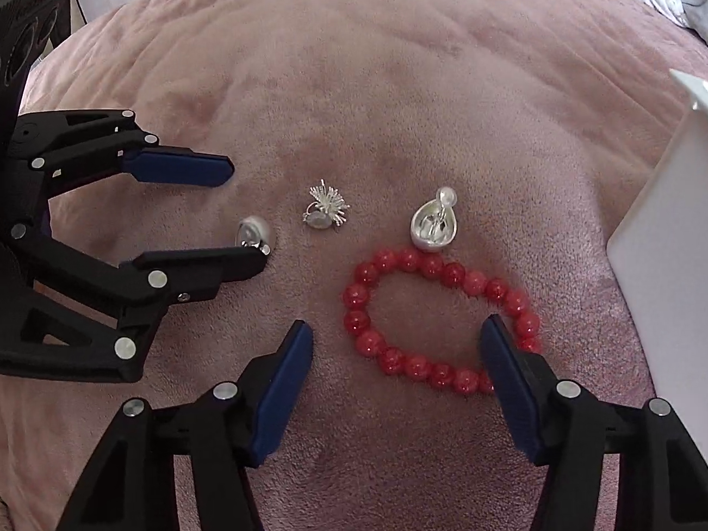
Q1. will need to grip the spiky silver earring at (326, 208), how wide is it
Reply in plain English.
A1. To fit around the spiky silver earring at (326, 208), the fingers should spread 17 mm.

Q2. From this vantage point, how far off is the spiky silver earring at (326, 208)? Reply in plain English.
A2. From the lens, the spiky silver earring at (326, 208) is about 139 mm away.

